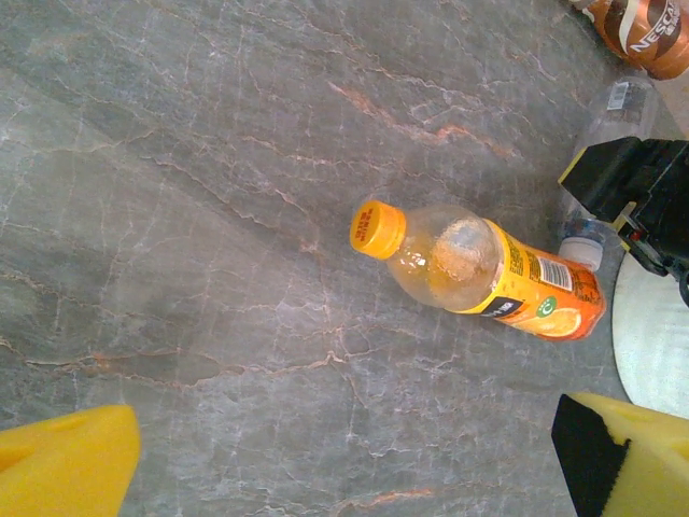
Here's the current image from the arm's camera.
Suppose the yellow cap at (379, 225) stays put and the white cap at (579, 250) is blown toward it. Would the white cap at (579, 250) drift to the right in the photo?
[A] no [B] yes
A
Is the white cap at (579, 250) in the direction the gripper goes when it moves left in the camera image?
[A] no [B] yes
A
